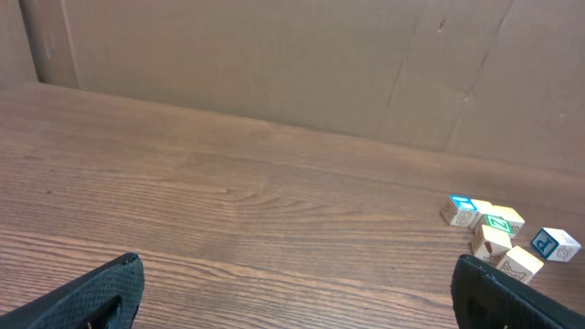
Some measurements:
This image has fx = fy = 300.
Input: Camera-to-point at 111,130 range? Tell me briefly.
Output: The depth is 0.485 m.
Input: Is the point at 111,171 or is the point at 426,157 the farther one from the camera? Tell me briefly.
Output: I think the point at 426,157.
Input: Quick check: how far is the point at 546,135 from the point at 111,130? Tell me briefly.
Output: About 0.825 m apart.
